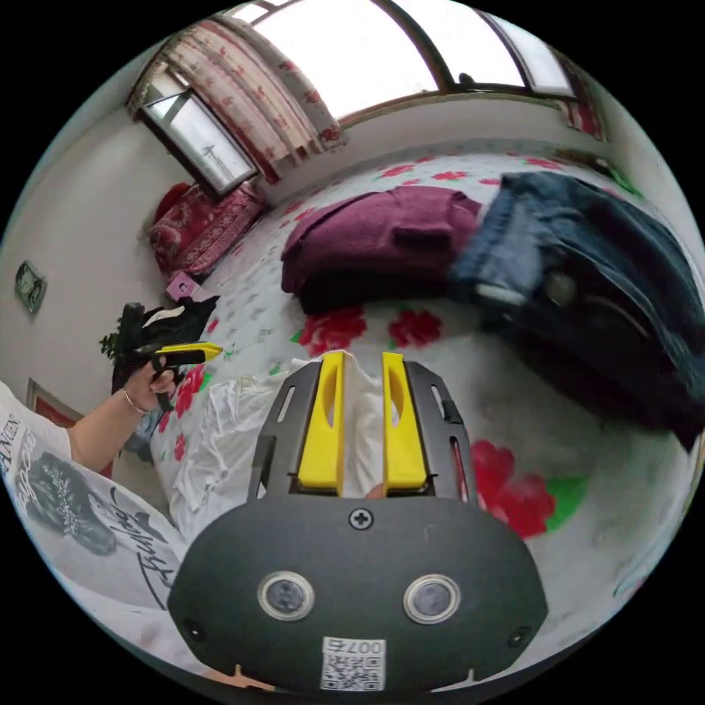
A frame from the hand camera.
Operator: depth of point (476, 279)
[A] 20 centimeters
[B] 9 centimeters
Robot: [A]
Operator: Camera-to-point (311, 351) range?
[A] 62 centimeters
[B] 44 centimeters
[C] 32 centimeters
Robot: [B]
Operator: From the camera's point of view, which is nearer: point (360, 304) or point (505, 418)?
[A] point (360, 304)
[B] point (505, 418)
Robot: [B]
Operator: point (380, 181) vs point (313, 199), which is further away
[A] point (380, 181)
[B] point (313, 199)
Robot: [B]
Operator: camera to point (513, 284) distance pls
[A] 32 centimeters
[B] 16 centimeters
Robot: [B]
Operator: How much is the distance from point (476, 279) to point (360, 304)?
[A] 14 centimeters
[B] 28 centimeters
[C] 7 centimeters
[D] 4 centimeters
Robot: [B]
